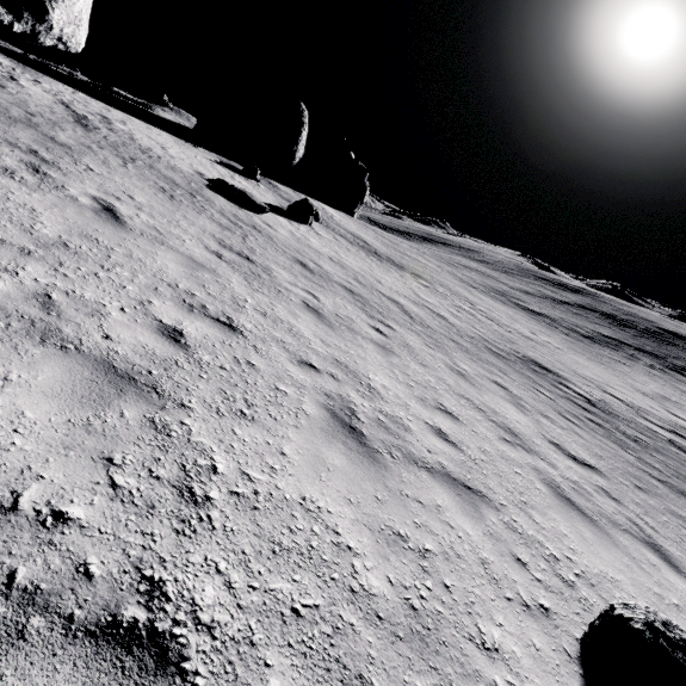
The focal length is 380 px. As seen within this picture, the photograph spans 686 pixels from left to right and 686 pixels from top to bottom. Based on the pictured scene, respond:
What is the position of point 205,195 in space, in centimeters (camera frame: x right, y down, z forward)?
(-476, -516, 1339)

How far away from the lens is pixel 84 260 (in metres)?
5.13

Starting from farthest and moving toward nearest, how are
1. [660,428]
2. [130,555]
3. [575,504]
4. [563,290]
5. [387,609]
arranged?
[563,290]
[660,428]
[575,504]
[387,609]
[130,555]

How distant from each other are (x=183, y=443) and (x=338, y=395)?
8.43ft

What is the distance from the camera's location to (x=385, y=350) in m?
8.55

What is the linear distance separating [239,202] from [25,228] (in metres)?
11.6

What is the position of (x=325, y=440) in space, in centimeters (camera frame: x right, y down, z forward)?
(-20, 111, 436)

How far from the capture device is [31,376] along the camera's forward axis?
309 centimetres

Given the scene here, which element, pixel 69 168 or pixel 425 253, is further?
pixel 425 253

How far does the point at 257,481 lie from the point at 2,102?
12.9 meters

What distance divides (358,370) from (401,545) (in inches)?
137

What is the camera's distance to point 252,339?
566 cm

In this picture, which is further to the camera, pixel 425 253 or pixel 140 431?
pixel 425 253

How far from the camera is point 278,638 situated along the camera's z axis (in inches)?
91.6

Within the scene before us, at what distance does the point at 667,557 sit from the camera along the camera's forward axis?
20.1 ft

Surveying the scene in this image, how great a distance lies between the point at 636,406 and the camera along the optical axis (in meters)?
18.1

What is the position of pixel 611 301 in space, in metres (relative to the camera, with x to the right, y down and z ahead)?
(44.04, -6.91, 61.06)

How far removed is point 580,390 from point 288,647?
56.8 ft

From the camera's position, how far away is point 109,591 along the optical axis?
212cm

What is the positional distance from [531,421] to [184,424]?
8507 mm

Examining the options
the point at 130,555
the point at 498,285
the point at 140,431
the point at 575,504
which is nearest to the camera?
the point at 130,555

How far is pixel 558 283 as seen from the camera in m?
64.3

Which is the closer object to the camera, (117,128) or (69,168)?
(69,168)
